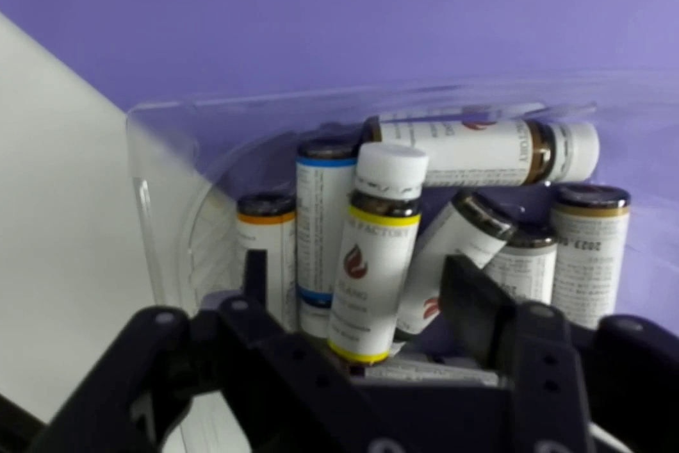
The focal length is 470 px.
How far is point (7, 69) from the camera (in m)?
0.190
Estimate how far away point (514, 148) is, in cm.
15.7
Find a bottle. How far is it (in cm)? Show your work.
Location: (381, 224)
Opposite edges: (340, 247), (409, 261)
Size in the image = √((409 − 340)² + (261 − 247)²) = 70 px
Actual size ≈ 2.3 cm
Distance = focal length × actual size / size in the image = 470 × 2.3 / 70 = 15.4 cm
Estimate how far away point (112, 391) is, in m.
0.090
